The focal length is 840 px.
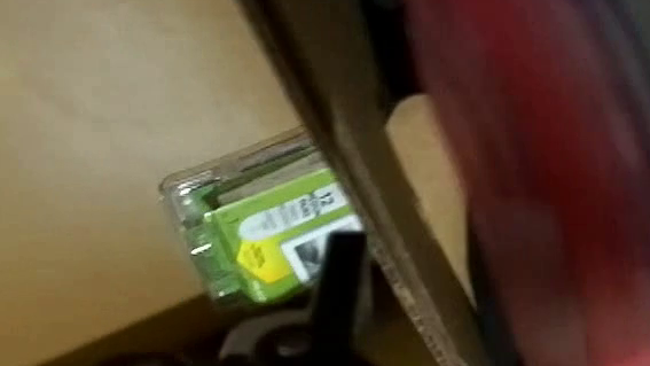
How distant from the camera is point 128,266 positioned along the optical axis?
48.8cm

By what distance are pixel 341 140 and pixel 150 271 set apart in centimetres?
32.4

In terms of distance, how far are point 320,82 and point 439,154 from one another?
3.55 inches

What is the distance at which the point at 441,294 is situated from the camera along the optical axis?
0.237 metres

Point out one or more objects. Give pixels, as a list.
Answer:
- packet (595, 189)

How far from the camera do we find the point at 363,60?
9.72 inches

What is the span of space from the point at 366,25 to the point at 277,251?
0.228 metres

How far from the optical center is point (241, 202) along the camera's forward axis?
1.520 feet

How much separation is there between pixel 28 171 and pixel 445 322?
297 mm

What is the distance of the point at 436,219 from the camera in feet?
0.875

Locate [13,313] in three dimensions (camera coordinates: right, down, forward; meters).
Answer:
(-0.171, 0.073, 0.500)

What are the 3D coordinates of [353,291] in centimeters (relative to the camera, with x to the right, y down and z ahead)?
(0.5, 1.7, 13.3)

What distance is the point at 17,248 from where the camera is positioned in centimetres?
47.8

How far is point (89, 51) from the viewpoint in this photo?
0.427 m

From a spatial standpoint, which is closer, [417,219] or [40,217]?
[417,219]

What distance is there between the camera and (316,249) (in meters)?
0.484

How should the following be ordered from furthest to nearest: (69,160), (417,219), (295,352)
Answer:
(69,160) > (417,219) > (295,352)
